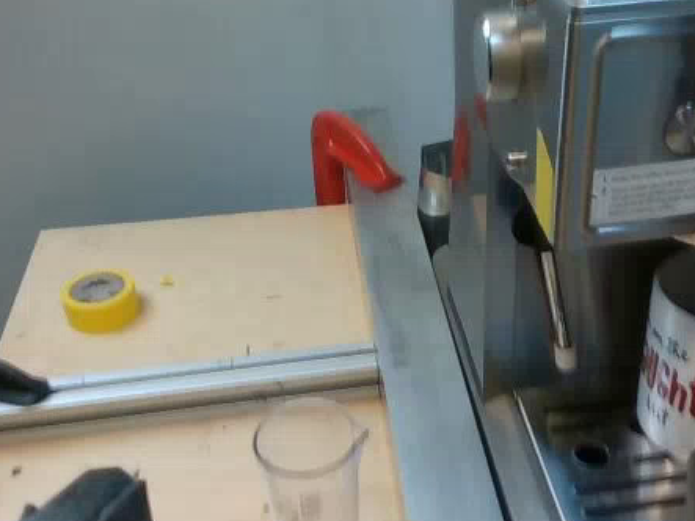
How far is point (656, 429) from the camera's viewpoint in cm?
51.3

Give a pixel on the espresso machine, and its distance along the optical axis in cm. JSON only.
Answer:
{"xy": [669, 105], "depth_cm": 35.6}

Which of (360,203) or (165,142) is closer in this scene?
(360,203)

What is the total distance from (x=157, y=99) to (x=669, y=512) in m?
0.643

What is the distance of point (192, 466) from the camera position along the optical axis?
2.006 feet

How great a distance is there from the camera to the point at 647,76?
34.9 centimetres

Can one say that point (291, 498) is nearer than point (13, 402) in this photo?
Yes

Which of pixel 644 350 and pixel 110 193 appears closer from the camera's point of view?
pixel 644 350

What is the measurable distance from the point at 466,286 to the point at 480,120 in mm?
122

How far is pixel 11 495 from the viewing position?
0.604 m

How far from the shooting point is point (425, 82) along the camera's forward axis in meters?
0.945

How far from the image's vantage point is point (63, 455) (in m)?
0.630

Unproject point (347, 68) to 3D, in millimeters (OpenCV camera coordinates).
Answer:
(0, -185, 934)

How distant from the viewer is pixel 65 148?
3.148 feet

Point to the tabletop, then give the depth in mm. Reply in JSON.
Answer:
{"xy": [214, 270], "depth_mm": 797}

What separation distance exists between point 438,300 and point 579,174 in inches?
11.79

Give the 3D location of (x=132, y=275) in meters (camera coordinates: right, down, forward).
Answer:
(-0.177, 0.013, 0.799)

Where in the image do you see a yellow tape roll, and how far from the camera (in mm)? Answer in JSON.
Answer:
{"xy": [101, 298], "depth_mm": 738}

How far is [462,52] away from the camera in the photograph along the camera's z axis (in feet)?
1.819

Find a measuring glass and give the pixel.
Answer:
(312, 504)

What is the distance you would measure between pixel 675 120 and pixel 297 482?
235 mm
